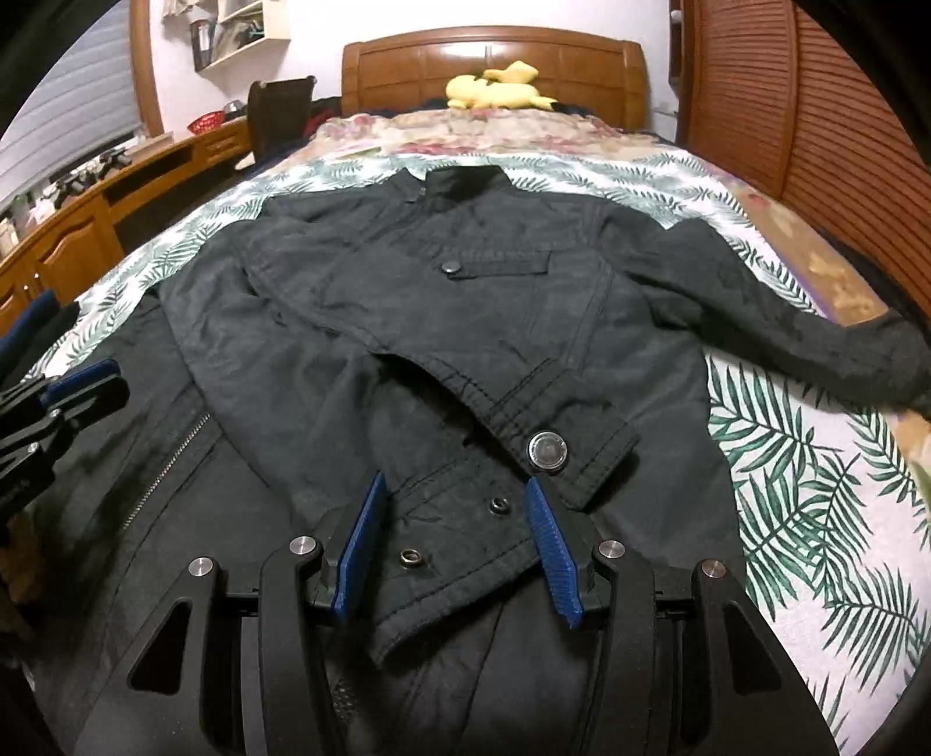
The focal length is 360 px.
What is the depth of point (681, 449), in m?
0.132
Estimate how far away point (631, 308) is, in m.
0.198
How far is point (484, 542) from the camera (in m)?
0.105
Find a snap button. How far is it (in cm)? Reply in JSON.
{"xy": [547, 451], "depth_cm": 12.6}
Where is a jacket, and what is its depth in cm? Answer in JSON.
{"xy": [441, 302], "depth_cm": 17.6}
